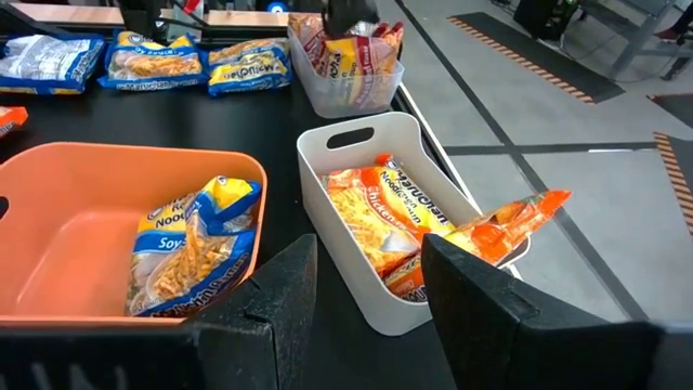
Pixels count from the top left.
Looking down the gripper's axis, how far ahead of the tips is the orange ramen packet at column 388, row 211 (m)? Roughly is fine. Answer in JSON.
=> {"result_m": 0.22}
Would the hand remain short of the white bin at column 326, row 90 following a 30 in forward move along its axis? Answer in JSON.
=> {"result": false}
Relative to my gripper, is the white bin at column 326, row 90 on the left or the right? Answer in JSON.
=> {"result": "left"}
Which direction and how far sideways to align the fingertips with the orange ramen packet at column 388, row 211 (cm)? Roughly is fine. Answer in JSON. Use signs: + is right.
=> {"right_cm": 3}
